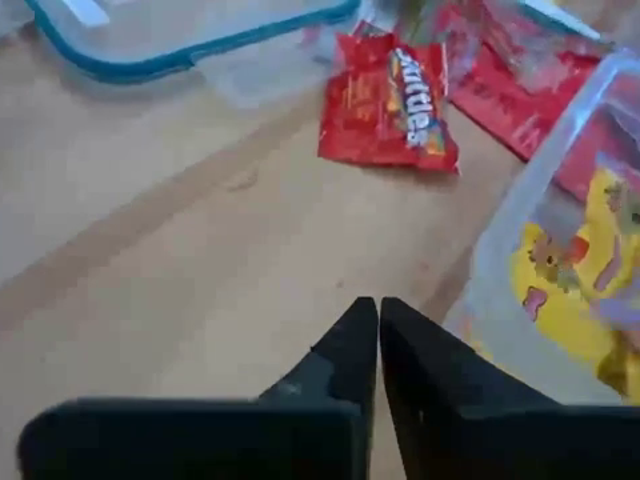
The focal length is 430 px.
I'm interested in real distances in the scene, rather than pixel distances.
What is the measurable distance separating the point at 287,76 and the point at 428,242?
11.5 cm

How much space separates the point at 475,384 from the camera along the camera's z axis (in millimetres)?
61

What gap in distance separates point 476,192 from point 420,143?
1.71 inches

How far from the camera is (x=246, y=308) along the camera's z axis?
16.3 centimetres

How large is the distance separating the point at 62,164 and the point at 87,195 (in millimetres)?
18

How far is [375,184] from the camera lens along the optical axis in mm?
213

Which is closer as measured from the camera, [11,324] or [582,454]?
[582,454]

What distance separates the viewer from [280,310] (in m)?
0.167

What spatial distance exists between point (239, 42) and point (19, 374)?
0.179 m

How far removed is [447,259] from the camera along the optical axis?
204 millimetres

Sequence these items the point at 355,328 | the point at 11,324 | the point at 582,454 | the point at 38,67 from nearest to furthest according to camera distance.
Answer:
the point at 582,454 < the point at 355,328 < the point at 11,324 < the point at 38,67

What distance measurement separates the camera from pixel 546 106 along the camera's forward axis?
266 millimetres

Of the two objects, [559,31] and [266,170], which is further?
[559,31]

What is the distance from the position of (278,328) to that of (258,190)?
0.210ft

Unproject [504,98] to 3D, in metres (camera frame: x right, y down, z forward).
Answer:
(0.113, -0.087, 0.262)

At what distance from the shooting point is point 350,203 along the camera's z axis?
20.3 cm

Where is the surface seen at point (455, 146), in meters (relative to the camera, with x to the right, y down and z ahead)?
(0.069, -0.048, 0.220)

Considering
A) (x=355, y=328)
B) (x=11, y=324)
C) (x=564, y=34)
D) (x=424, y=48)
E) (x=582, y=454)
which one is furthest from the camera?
(x=564, y=34)

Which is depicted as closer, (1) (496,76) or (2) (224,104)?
(2) (224,104)

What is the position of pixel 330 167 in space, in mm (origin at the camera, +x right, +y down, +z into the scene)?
(5, -35, 211)

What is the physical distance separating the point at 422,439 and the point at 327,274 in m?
0.115

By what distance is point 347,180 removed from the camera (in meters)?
0.210

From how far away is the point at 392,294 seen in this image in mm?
185
